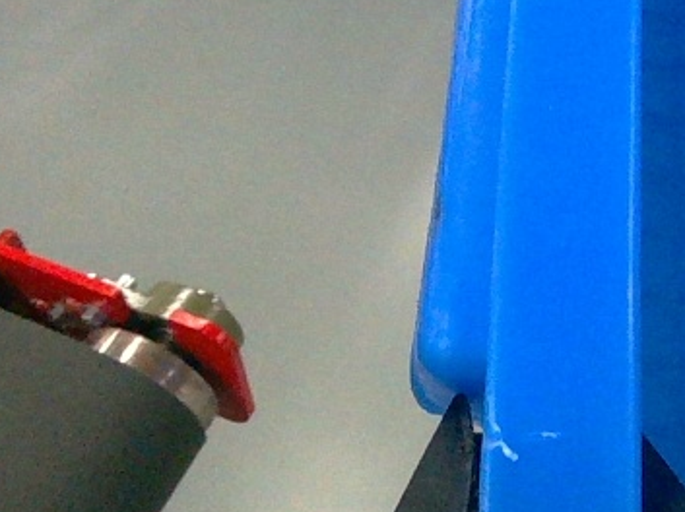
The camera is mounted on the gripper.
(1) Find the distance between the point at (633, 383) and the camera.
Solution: Its depth is about 0.072 metres.
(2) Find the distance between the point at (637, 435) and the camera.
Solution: Its depth is about 0.071 metres.
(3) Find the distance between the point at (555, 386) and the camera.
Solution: Its depth is about 0.073 metres.
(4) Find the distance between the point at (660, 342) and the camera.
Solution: Its depth is about 0.239 metres.
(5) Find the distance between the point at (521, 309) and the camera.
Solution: Its depth is about 0.075 metres.
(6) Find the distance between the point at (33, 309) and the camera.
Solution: Its depth is about 0.461 metres.
